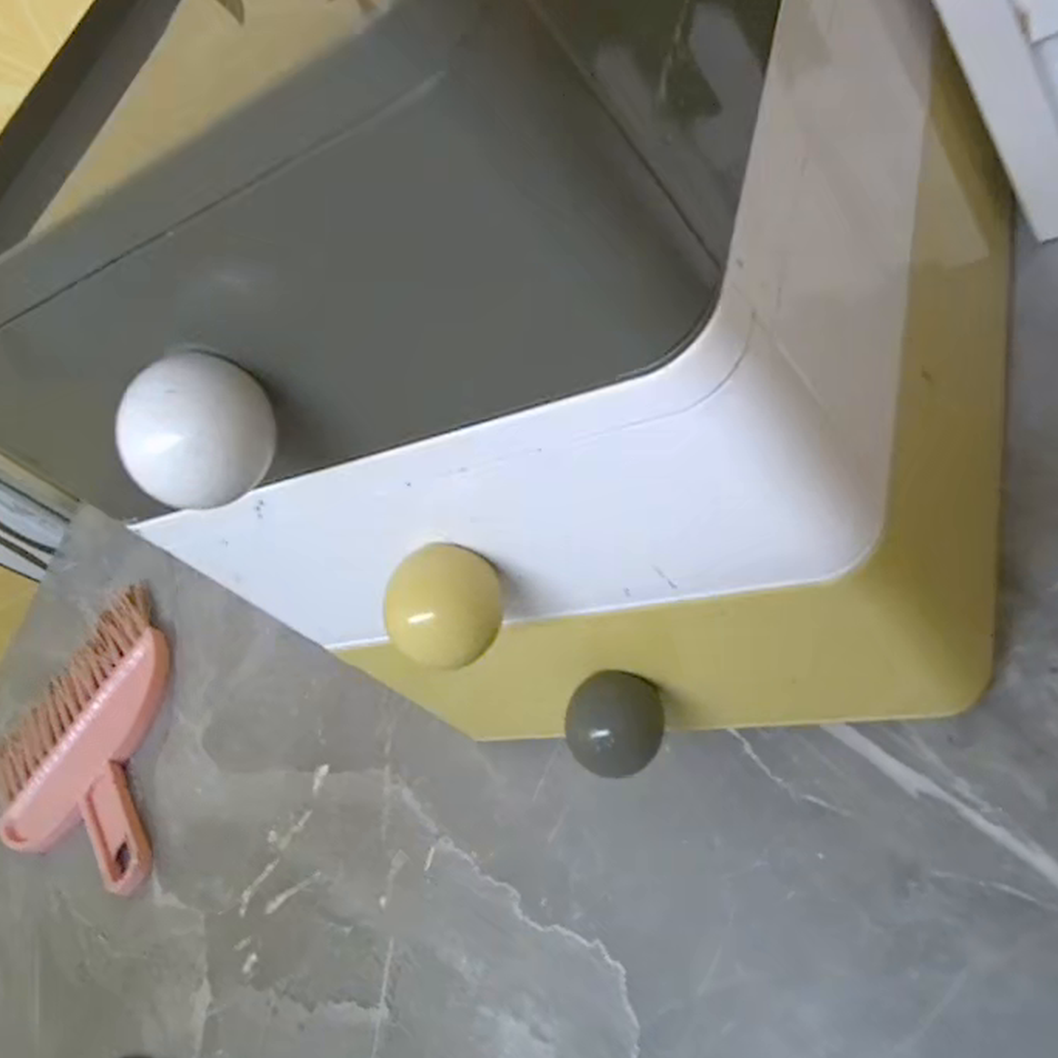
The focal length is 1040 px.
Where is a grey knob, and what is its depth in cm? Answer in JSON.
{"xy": [611, 724], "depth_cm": 28.9}
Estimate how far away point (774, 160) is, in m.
0.205
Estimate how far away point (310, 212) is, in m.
0.164
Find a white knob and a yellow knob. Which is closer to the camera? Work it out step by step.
White knob: at (194, 430), depth ~ 19.8 cm
Yellow knob: at (443, 602), depth ~ 24.6 cm
Compare the depths: 19.8 < 24.6
Answer: white knob
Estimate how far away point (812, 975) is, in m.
0.271
